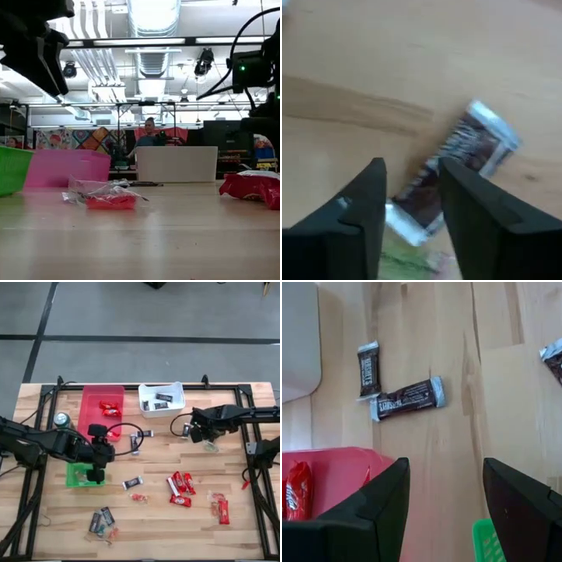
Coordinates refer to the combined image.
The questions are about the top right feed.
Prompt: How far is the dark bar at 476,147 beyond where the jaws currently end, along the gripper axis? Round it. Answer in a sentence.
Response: Counting only the direction the gripper points, the dark bar at 476,147 is ahead of the jaw tips by 3 centimetres.

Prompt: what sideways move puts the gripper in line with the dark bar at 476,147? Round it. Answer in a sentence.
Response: Lining my fingers up with the dark bar at 476,147 takes a sideways move of 3 centimetres right.

